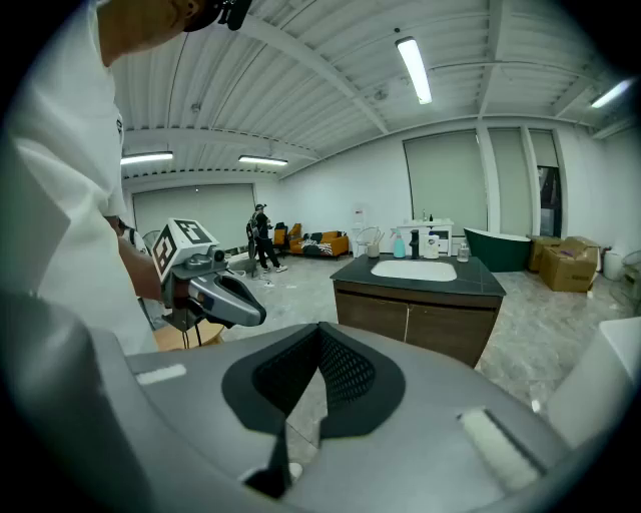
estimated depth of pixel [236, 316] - 0.16 m
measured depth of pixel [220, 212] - 3.92 m
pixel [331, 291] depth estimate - 2.25 m
